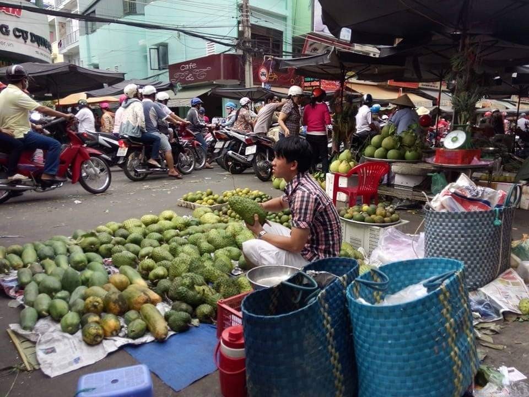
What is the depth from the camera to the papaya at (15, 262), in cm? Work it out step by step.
Edges: (9, 253), (18, 269)
True size across the line of sight ≈ 17.2 cm
Size in the image = √((18 - 9)² + (269 - 253)²) = 18 px
Focal length ≈ 410 px
Depth = focal length × true size / size in the image = 410 × 17.2 / 18 = 391.8 cm
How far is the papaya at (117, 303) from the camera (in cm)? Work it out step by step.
Edges: (103, 304), (127, 304)
True size across the line of sight ≈ 16.8 cm
Size in the image = 127 - 103 = 24 px
Depth = focal length × true size / size in the image = 410 × 16.8 / 24 = 287.0 cm
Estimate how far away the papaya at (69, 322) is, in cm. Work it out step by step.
Edges: (70, 311), (70, 334)
True size across the line of sight ≈ 15.8 cm
Size in the image = 334 - 311 = 23 px
Depth = focal length × true size / size in the image = 410 × 15.8 / 23 = 281.7 cm
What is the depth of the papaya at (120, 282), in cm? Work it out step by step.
Edges: (111, 274), (127, 287)
True size across the line of sight ≈ 16.3 cm
Size in the image = √((127 - 111)² + (287 - 274)²) = 21 px
Depth = focal length × true size / size in the image = 410 × 16.3 / 21 = 318.2 cm
